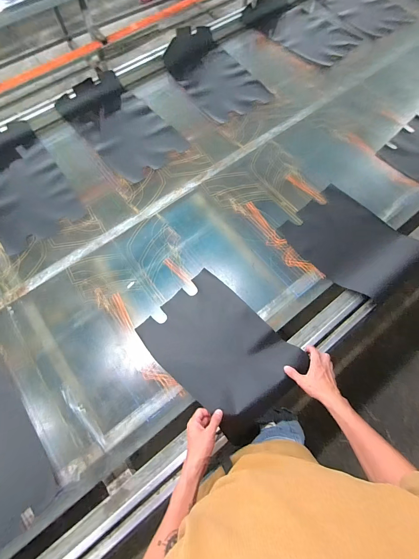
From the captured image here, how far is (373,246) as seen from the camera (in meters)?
0.91

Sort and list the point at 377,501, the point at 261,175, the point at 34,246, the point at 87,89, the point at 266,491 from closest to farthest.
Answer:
1. the point at 377,501
2. the point at 266,491
3. the point at 34,246
4. the point at 261,175
5. the point at 87,89

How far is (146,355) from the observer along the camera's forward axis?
787mm

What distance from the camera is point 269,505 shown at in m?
0.28

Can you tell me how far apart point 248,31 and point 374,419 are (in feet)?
7.14

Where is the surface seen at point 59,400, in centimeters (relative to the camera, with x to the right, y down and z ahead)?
(-41.3, 33.3, 73.8)

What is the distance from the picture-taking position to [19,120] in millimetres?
1142

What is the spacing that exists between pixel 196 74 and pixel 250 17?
21.22 inches

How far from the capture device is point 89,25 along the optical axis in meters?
1.88

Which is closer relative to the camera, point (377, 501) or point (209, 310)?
point (377, 501)

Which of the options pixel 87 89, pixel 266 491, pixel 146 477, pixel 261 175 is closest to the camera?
pixel 266 491

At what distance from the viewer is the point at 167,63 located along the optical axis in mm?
1300

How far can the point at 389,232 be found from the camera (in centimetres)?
91.5

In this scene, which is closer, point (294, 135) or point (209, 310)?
point (209, 310)

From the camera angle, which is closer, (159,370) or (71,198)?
(159,370)

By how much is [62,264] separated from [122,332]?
33.0 centimetres

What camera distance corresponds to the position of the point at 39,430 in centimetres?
71.7

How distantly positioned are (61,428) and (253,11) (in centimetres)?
209.7

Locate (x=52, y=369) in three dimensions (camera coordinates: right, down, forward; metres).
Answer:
(-0.458, 0.262, 0.782)

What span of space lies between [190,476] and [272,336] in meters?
0.42

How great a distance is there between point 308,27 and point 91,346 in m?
1.88

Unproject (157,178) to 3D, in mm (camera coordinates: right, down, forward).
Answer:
(-204, -393, 1047)

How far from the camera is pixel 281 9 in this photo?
59.15 inches
